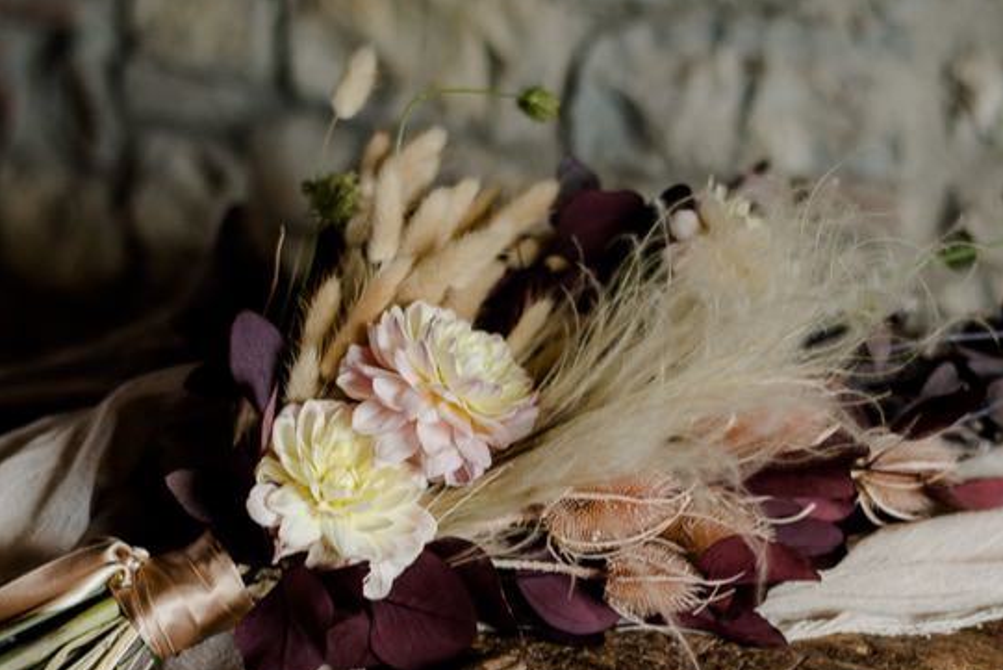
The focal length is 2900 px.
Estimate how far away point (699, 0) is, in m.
1.645
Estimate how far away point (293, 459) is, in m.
1.110
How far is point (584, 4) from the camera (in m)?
1.687
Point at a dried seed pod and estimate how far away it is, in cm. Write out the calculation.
Pixel: (612, 515)
Edge pixels: (547, 529), (688, 498)
Size in pixels = sqrt((688 - 547)^2 + (529 - 498)^2) = 144 px
Real size ≈ 5.6 cm
Depth = focal length * real size / size in pixels = 2900 * 5.6 / 144 = 112.8 cm
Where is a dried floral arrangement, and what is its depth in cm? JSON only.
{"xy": [531, 440], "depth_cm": 115.2}
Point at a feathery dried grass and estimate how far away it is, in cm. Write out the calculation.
Pixel: (698, 357)
Edge pixels: (442, 531), (887, 242)
Size in pixels = sqrt((887 - 442)^2 + (531 - 242)^2) = 531 px
Real size ≈ 21.0 cm
Depth = focal length * real size / size in pixels = 2900 * 21.0 / 531 = 114.7 cm
